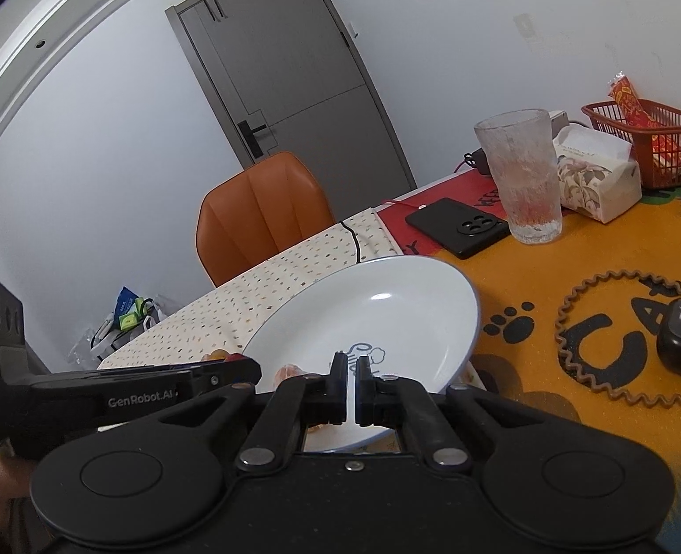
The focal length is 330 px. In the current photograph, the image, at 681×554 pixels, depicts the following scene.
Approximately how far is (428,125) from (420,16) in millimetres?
537

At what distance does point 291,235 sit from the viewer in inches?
42.17

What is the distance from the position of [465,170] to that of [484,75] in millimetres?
434

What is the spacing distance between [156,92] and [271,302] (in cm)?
184.9

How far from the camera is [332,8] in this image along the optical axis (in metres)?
1.45

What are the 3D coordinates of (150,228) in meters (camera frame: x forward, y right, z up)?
(1.835, -1.212, 0.312)

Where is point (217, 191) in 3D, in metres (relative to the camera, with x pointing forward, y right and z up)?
(1.078, -0.434, 0.301)

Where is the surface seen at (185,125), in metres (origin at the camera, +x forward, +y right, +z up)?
(1.635, -0.915, 0.890)

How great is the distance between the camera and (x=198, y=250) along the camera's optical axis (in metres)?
1.04

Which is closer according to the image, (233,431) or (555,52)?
(233,431)

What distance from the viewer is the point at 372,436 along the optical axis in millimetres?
149

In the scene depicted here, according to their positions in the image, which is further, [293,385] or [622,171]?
[622,171]

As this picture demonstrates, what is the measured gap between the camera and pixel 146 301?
1927 millimetres

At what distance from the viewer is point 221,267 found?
105.0cm

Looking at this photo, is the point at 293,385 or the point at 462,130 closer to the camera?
the point at 293,385

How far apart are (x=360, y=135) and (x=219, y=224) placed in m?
1.13

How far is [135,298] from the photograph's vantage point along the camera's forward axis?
1.95 metres

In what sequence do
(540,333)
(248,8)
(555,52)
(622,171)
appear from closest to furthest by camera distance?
1. (540,333)
2. (622,171)
3. (555,52)
4. (248,8)

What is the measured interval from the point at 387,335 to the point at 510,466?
226 mm

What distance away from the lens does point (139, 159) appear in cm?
165.1

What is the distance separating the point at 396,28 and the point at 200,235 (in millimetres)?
1084

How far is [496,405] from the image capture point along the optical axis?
75 millimetres

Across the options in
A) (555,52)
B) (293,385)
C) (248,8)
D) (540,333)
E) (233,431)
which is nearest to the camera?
(233,431)
